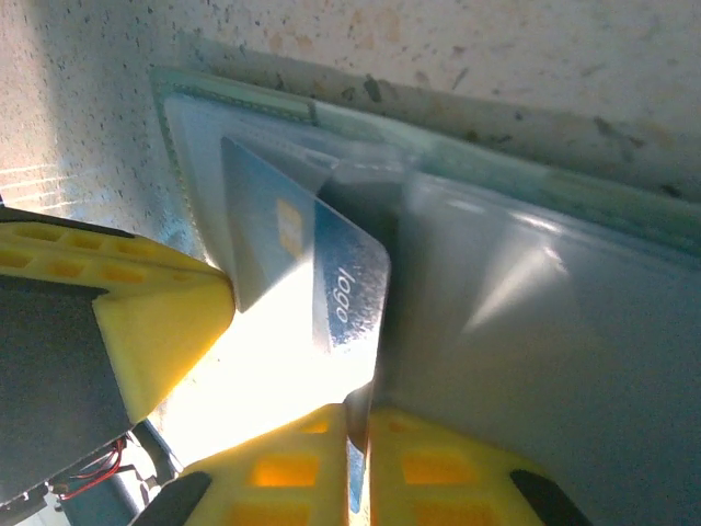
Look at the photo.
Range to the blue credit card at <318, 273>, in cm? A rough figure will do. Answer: ~9 cm
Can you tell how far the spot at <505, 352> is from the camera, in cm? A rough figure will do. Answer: ~7 cm
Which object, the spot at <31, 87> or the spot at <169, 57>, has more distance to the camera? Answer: the spot at <31, 87>
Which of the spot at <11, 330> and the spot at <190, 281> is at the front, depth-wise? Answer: the spot at <11, 330>
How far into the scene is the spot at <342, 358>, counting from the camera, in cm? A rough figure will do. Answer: ~10 cm
